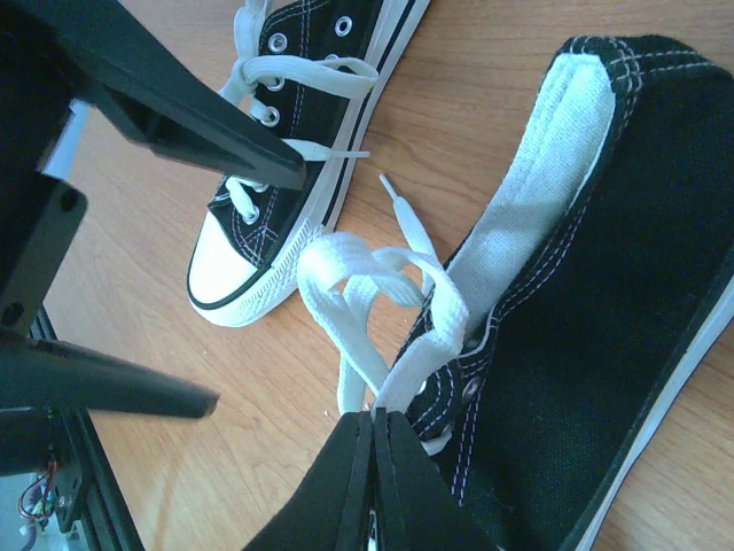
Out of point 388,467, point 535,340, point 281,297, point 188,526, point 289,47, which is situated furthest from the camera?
point 188,526

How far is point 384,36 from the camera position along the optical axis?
21.3 cm

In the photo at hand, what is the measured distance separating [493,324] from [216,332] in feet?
0.730

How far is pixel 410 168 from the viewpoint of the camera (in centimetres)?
21.4

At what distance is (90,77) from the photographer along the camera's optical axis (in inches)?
4.66

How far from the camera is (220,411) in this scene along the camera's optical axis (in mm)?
286

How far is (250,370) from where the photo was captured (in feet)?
0.892

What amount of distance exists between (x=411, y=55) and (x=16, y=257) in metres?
0.188

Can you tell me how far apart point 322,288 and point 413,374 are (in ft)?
0.092

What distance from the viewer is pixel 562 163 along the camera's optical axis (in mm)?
113

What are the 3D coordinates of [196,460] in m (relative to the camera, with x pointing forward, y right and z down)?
(0.295, -0.113, 0.123)

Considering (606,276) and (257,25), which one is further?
(257,25)

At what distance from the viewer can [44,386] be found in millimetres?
99

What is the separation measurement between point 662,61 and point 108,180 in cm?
54.0

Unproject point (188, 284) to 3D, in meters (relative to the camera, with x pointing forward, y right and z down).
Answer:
(0.260, -0.104, 0.005)

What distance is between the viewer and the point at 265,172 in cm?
13.5

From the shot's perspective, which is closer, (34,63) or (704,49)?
(34,63)

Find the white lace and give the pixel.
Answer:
(338, 251)
